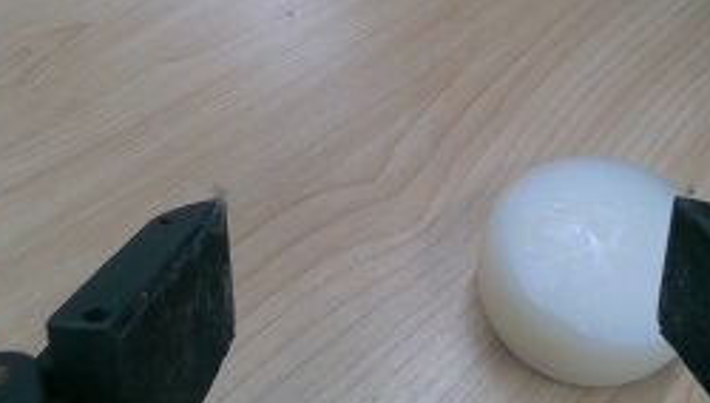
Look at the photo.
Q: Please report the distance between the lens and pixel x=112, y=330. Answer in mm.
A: 66
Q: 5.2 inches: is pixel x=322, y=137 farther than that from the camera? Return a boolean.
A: true
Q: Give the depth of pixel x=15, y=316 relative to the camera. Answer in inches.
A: 8.1
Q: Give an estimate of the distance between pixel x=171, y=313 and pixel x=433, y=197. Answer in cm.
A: 15.3
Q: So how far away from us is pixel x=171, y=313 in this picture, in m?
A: 0.078
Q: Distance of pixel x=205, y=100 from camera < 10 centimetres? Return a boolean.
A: false
